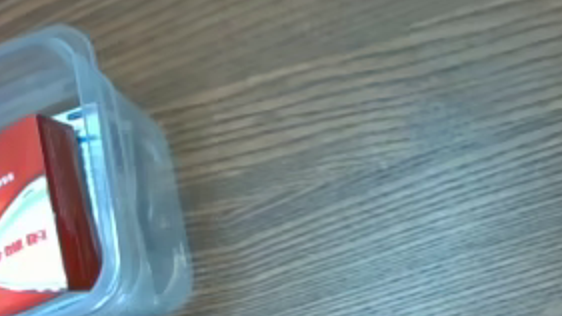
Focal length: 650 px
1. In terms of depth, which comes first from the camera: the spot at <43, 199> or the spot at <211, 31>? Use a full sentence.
Of the two, the spot at <43, 199> and the spot at <211, 31>, the one nearest the camera is the spot at <43, 199>.
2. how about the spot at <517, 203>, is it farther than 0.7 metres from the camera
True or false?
False.
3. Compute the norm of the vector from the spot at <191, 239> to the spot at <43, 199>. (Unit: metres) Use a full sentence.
A string stretched from the spot at <191, 239> to the spot at <43, 199> would measure 0.087 metres.
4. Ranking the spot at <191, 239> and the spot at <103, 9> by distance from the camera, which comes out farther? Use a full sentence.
In this photo, of the spot at <191, 239> and the spot at <103, 9>, the more distant one is the spot at <103, 9>.
